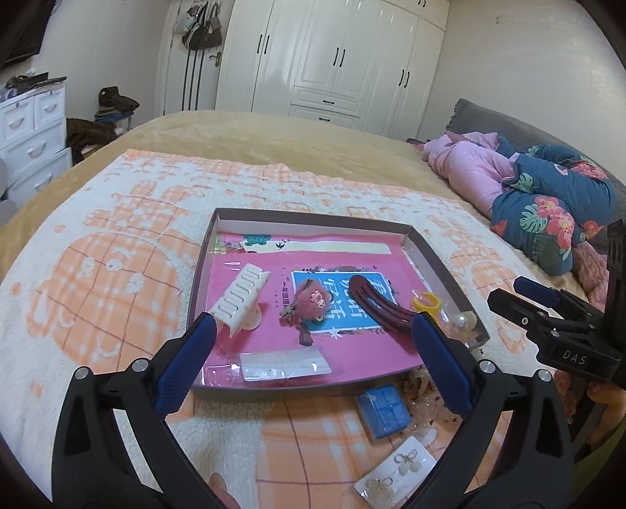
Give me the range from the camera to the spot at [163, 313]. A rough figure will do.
20 cm
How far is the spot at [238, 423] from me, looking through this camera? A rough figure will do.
14 cm
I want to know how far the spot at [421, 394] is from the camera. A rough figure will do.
16 cm
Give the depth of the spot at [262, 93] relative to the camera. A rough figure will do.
209 cm
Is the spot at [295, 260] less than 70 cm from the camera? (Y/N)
Y
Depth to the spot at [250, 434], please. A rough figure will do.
13 cm
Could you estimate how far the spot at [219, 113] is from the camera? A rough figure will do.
119 cm
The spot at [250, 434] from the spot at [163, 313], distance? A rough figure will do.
14 cm
